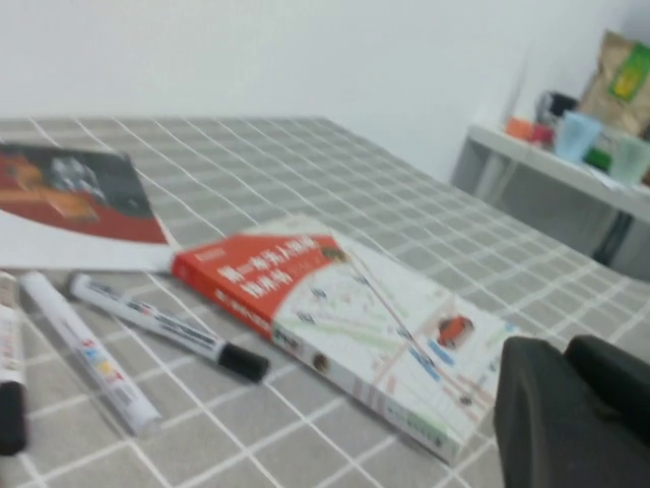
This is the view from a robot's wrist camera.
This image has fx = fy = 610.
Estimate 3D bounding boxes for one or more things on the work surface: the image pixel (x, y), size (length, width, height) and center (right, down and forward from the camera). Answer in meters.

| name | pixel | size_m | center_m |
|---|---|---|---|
| marker pen | [141, 417] | [0.147, 0.013, 0.015] | [-0.142, 0.061, 0.360] |

